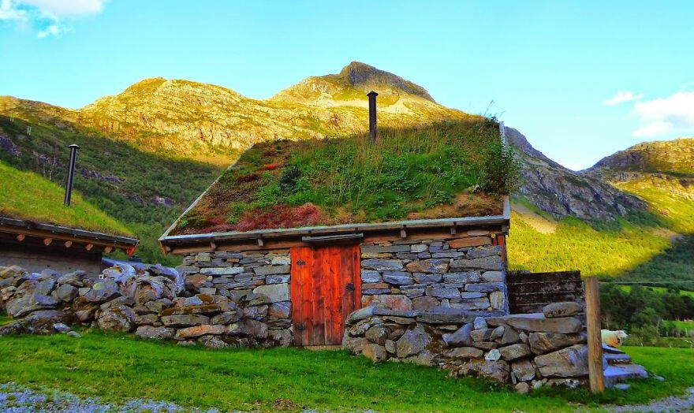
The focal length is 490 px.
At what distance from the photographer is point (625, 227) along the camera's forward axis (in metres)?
77.4

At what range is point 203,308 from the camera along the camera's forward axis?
1067 cm

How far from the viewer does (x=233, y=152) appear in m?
67.1

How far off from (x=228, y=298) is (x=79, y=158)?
43976 millimetres

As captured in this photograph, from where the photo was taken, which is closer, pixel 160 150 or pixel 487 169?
pixel 487 169

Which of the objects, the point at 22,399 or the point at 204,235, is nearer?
the point at 22,399

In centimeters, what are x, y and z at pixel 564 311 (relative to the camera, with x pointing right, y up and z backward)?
(352, -171, -802)

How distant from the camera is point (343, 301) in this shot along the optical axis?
38.4 feet

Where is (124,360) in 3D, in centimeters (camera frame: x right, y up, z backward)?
(-355, -246, -790)

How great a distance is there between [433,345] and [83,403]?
5827 mm

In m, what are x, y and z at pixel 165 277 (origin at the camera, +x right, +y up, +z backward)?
(-4.49, -1.74, -12.20)

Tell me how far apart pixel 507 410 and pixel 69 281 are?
31.2ft

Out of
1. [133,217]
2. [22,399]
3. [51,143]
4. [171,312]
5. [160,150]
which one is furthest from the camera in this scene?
[160,150]

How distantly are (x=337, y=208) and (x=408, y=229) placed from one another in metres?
2.33

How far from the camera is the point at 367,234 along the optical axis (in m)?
11.7

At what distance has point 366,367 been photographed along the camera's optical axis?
9.03m

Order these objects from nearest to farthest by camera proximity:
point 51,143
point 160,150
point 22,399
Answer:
point 22,399 → point 51,143 → point 160,150

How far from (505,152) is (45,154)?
1722 inches

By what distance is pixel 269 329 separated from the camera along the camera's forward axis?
11.8m

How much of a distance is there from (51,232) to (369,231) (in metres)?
9.20

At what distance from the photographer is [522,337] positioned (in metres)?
8.23

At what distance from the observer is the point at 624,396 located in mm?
7441

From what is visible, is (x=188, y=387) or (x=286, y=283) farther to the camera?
(x=286, y=283)
